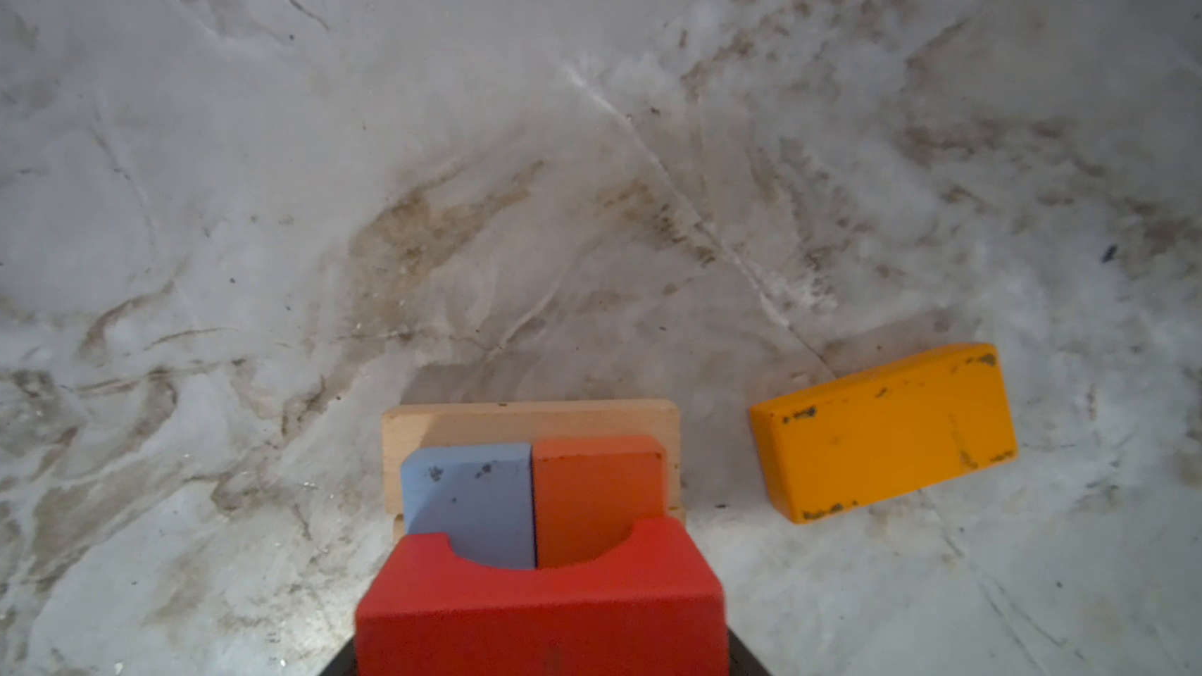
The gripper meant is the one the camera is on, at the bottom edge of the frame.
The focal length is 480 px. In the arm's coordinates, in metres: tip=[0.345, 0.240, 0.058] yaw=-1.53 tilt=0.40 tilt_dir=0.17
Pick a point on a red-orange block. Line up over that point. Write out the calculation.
Red-orange block: pixel (598, 498)
Going straight down, the gripper lands at: (538, 650)
Gap right in the image: about 0.012 m
Gap up in the image: about 0.026 m
Image right, in the arm's axes = (cos(yaw), sin(yaw)) = (cos(-1.53), sin(-1.53)) = (0.041, -0.999)
Image up, in the arm's axes = (-sin(yaw), cos(yaw)) = (0.999, 0.041)
Move = gap right * image right + gap up * image up = 0.012 * (0.041, -0.999) + 0.026 * (0.999, 0.041) = (0.026, -0.011) m
Target = tip + move = (0.345, 0.240) + (0.026, -0.011) = (0.371, 0.229) m
Distance to move = sqrt(0.026^2 + (-0.011)^2) = 0.028 m
Lined up before the move (within 0.02 m)? 0.028 >= 0.02, so no
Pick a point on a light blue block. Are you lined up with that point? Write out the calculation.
Light blue block: pixel (470, 501)
Going straight down, the gripper lands at: (538, 650)
Gap right in the image: about -0.016 m
Gap up in the image: about 0.025 m
Image right, in the arm's axes = (cos(yaw), sin(yaw)) = (cos(-1.53), sin(-1.53)) = (0.041, -0.999)
Image up, in the arm's axes = (-sin(yaw), cos(yaw)) = (0.999, 0.041)
Move = gap right * image right + gap up * image up = -0.016 * (0.041, -0.999) + 0.025 * (0.999, 0.041) = (0.024, 0.017) m
Target = tip + move = (0.345, 0.240) + (0.024, 0.017) = (0.369, 0.257) m
Distance to move = sqrt(0.024^2 + 0.017^2) = 0.029 m
Lined up (within 0.02 m)? 0.029 >= 0.02, so no
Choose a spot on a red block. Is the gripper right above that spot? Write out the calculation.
Red block: pixel (543, 663)
Going straight down, the gripper lands at: (538, 650)
Gap right in the image: about 0.001 m
Gap up in the image: about 0.010 m (as if seen from straight overhead; perspective puts the point's pixel below the landing spot)
Image right, in the arm's axes = (cos(yaw), sin(yaw)) = (cos(-1.53), sin(-1.53)) = (0.041, -0.999)
Image up, in the arm's axes = (-sin(yaw), cos(yaw)) = (0.999, 0.041)
Move = gap right * image right + gap up * image up = 0.001 * (0.041, -0.999) + 0.010 * (0.999, 0.041) = (0.010, -0.001) m
Target = tip + move = (0.345, 0.240) + (0.010, -0.001) = (0.355, 0.239) m
Distance to move = sqrt(0.010^2 + (-0.001)^2) = 0.010 m
Lined up (within 0.02 m)? 0.010 < 0.02, so yes
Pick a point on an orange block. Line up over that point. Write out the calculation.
Orange block: pixel (887, 433)
Going straight down, the gripper lands at: (538, 650)
Gap right in the image: about 0.086 m
Gap up in the image: about 0.036 m
Image right, in the arm's axes = (cos(yaw), sin(yaw)) = (cos(-1.53), sin(-1.53)) = (0.041, -0.999)
Image up, in the arm's axes = (-sin(yaw), cos(yaw)) = (0.999, 0.041)
Move = gap right * image right + gap up * image up = 0.086 * (0.041, -0.999) + 0.036 * (0.999, 0.041) = (0.039, -0.084) m
Target = tip + move = (0.345, 0.240) + (0.039, -0.084) = (0.384, 0.156) m
Distance to move = sqrt(0.039^2 + (-0.084)^2) = 0.093 m
Lined up before the move (within 0.02 m)? 0.093 >= 0.02, so no
